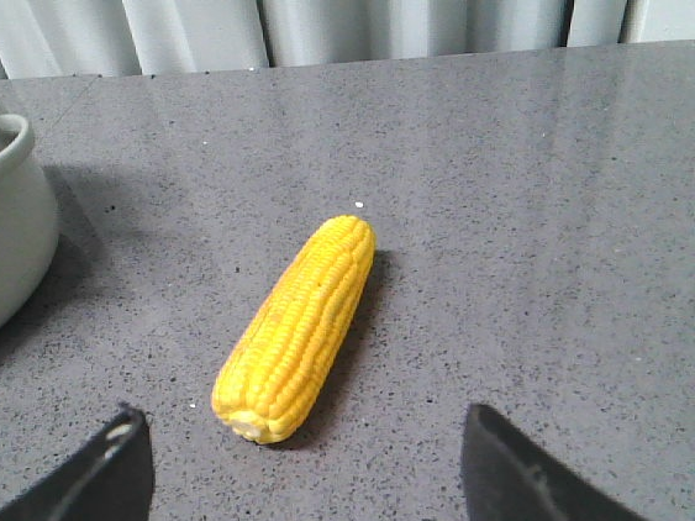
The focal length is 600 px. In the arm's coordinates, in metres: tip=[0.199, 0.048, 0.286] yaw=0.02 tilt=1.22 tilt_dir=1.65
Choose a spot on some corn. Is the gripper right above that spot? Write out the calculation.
Corn: pixel (277, 369)
Where the gripper would land: below the image
Offset right in the image: about -0.032 m
Offset up in the image: about 0.129 m
Image right, in the arm's axes = (cos(yaw), sin(yaw)) = (cos(0.02), sin(0.02)) = (1.000, 0.020)
Image up, in the arm's axes = (-sin(yaw), cos(yaw)) = (-0.020, 1.000)
Move = offset right * image right + offset up * image up = -0.032 * (1.000, 0.020) + 0.129 * (-0.020, 1.000) = (-0.035, 0.128) m
Goal = tip + move = (0.199, 0.048) + (-0.035, 0.128) = (0.164, 0.176) m
Distance to move = sqrt((-0.035)^2 + 0.128^2) = 0.133 m
Lined up (within 0.02 m)? 0.133 >= 0.02, so no
